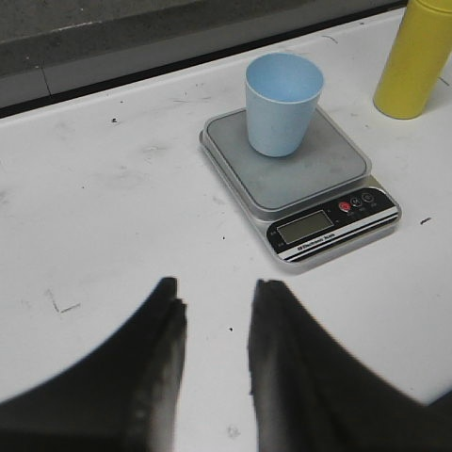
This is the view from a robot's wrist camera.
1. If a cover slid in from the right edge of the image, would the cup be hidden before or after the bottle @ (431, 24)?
after
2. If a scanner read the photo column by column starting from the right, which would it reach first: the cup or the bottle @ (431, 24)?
the bottle
